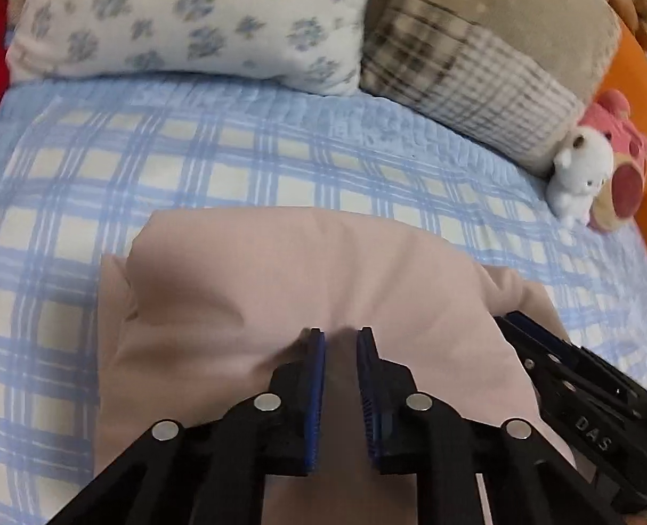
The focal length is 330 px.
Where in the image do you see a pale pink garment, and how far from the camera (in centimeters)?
[276,278], 13.5 centimeters

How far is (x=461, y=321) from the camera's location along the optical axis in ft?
0.476

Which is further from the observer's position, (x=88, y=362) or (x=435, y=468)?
(x=88, y=362)

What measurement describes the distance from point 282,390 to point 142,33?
0.293 meters

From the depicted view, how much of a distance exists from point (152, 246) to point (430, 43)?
0.345 m

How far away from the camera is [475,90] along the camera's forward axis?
12.59 inches

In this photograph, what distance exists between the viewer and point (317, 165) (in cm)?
27.2

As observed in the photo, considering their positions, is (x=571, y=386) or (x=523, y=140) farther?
(x=523, y=140)

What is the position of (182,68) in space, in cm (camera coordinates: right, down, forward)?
(-13.4, -18.1, 24.9)

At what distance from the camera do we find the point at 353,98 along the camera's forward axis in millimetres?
347

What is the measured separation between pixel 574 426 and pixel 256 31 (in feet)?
1.122

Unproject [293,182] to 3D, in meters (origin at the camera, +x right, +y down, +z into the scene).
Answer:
(-0.023, -0.062, 0.250)

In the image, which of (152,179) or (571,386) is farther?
(152,179)

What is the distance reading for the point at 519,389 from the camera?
11.9 cm

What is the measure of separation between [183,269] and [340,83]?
288mm

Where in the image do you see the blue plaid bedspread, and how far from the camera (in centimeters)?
[234,171], 23.4 centimeters

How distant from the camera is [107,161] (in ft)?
0.642

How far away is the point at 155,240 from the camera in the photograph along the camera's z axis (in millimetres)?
128

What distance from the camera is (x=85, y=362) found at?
14.2 centimetres
